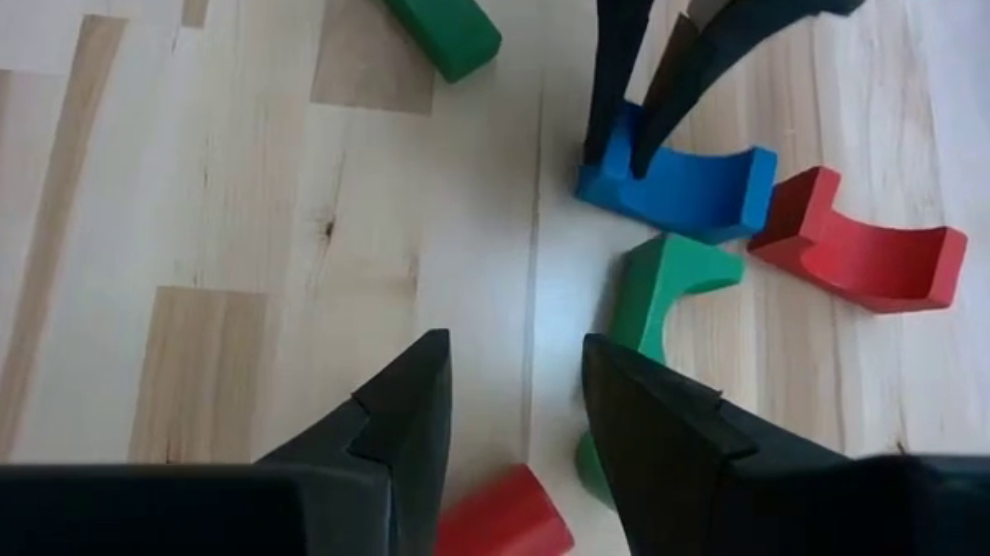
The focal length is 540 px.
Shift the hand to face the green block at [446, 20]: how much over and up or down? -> I'd say 2.2 cm to the left and 7.0 cm up.
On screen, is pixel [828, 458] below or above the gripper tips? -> In the shot, pixel [828, 458] is below the gripper tips.
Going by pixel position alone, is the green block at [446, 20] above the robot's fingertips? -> Yes.
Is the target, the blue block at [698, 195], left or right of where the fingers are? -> The answer is right.
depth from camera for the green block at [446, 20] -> Around 20.0 cm.
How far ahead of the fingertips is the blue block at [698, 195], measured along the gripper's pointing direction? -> 9.9 cm from the fingertips.
